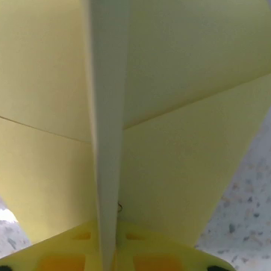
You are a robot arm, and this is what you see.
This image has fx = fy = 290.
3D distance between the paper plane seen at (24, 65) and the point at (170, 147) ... 5 cm
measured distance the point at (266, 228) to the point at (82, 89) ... 8 cm
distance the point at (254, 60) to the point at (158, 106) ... 3 cm
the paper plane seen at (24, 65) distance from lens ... 8 cm
